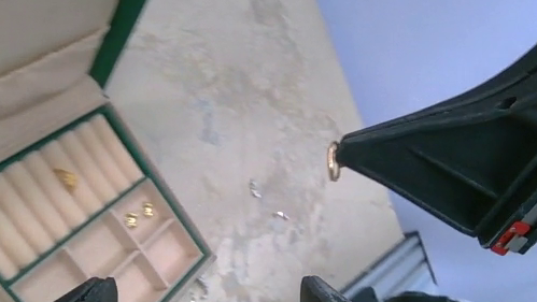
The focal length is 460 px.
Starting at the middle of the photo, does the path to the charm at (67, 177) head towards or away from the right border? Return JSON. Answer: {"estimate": "away from"}
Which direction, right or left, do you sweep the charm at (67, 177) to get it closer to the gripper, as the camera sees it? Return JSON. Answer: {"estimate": "right"}
